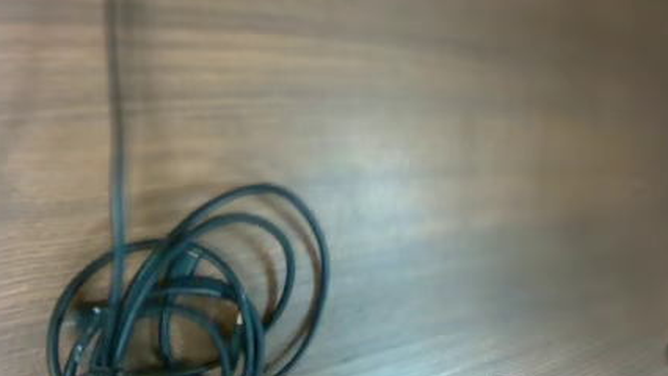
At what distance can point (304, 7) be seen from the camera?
34.7 cm

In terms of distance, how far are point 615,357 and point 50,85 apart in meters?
0.615

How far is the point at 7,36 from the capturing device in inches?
9.84

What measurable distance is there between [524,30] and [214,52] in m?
0.299

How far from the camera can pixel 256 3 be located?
1.071ft

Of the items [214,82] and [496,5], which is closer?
[214,82]

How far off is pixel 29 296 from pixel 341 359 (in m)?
0.210

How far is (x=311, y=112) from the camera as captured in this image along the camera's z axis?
0.349 m

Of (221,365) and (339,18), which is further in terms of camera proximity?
(339,18)

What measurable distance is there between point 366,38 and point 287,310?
20.2 cm

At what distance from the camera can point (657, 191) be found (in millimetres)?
618

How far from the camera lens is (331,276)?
1.184ft

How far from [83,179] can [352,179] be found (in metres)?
0.179

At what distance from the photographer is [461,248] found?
43.4 centimetres

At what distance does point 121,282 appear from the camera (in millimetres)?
280

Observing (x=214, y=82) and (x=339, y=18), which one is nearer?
(x=214, y=82)

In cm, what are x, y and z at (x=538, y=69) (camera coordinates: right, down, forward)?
(18.9, -10.9, 48.6)

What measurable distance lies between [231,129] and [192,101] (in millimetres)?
29

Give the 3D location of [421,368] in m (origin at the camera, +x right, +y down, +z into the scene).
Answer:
(0.071, 0.148, 0.411)

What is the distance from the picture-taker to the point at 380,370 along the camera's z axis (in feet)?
1.267

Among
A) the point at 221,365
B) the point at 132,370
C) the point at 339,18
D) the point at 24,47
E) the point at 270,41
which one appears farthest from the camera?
the point at 339,18

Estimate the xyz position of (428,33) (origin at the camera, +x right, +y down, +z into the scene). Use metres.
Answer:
(0.074, -0.120, 0.409)

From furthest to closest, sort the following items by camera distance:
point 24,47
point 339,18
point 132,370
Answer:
point 339,18 → point 132,370 → point 24,47
